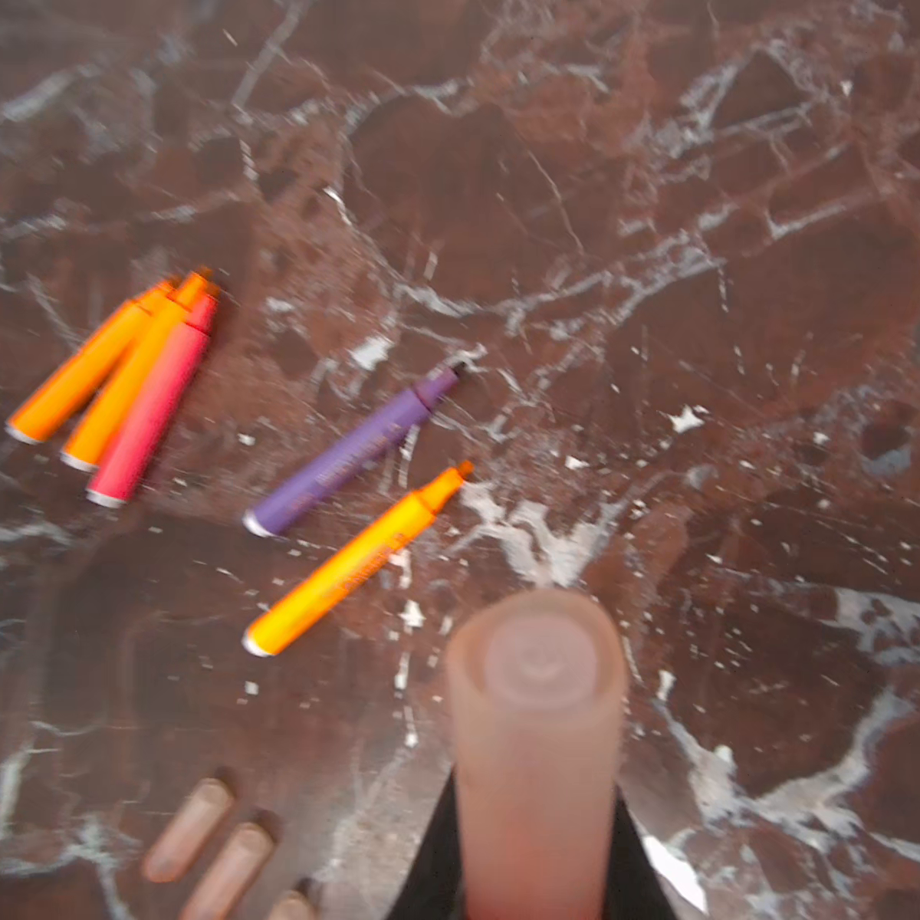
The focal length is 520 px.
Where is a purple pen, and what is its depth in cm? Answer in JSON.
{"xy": [407, 410], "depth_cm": 23.9}
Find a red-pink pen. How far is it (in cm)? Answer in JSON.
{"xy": [110, 490], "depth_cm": 26.7}
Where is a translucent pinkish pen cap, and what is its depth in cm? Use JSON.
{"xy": [540, 860], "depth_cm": 6.2}
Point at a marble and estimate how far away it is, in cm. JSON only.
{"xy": [842, 276], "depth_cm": 21.9}
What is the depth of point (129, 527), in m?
0.274
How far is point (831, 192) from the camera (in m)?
0.228
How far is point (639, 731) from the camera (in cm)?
19.7
